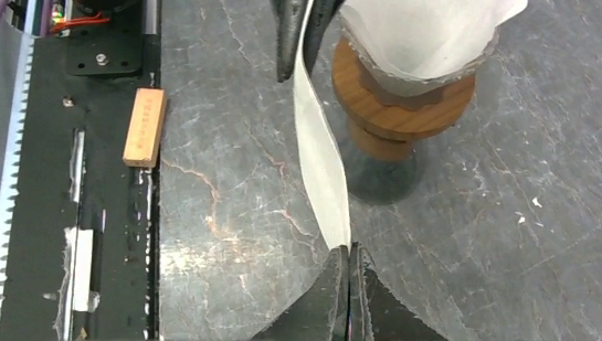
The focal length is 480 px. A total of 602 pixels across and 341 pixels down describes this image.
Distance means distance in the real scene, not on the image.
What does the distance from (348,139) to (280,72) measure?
0.953ft

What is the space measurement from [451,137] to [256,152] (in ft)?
0.626

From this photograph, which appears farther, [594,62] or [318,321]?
[594,62]

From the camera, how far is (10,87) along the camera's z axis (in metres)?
0.491

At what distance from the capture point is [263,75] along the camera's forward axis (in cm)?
49.7

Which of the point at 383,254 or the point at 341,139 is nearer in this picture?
the point at 383,254

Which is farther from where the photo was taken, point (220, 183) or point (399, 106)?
point (220, 183)

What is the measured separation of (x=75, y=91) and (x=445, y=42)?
14.04 inches

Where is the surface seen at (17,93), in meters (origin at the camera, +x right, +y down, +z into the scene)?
(-0.266, -0.072, 0.488)

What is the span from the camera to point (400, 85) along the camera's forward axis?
0.930 feet

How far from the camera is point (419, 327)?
81 millimetres

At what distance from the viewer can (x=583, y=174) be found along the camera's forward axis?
17.56 inches

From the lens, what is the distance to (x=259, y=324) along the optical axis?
1.291 feet

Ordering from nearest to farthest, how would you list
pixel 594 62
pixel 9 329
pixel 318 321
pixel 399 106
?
pixel 318 321 → pixel 399 106 → pixel 9 329 → pixel 594 62

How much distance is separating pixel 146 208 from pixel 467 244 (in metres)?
0.290

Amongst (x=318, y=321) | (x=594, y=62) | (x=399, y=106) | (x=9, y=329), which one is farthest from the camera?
(x=594, y=62)

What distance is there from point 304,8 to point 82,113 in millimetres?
370

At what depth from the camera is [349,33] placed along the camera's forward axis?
0.269 meters

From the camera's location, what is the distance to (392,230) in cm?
42.6

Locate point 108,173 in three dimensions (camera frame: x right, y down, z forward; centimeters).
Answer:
(-17.1, 0.4, 45.1)

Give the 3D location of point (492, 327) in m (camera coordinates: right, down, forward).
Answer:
(0.164, 0.135, 0.386)

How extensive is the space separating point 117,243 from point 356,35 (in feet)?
0.920

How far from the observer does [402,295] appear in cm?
40.0
